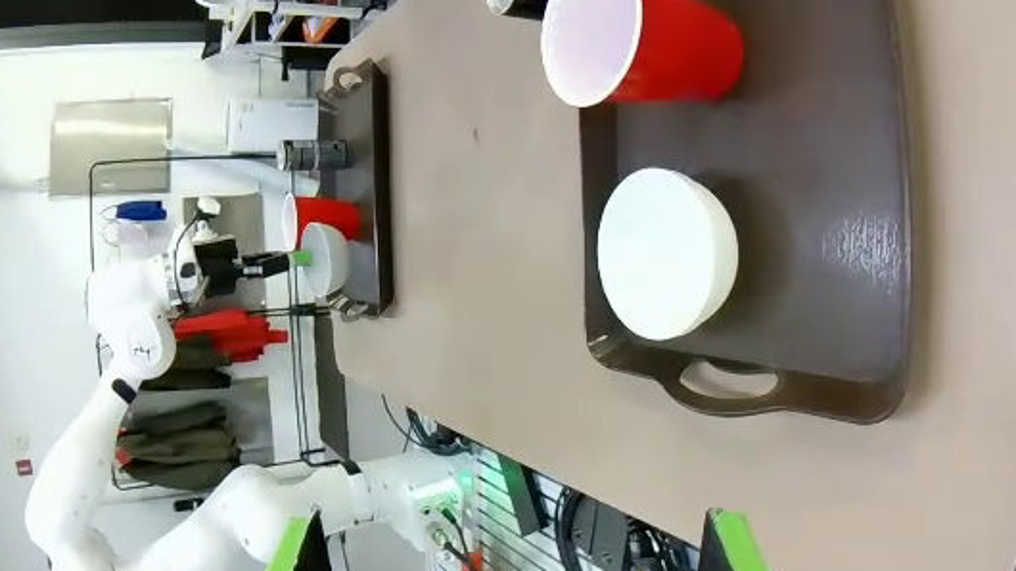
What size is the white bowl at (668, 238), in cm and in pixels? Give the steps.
Actual span ≈ 10.8 cm
Edge pixels: (668, 171), (668, 340)
Span in pixels = 340 − 171 = 169 px
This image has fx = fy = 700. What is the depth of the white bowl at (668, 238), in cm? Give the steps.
Distance = focal length × actual span ÷ span in pixels = 700 × 10.8 ÷ 169 = 44.7 cm
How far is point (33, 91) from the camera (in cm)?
378.2
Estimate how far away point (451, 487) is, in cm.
116.8
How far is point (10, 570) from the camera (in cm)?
399.8
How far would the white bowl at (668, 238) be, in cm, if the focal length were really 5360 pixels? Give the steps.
Distance = focal length × actual span ÷ span in pixels = 5360 × 10.8 ÷ 169 = 342.5 cm
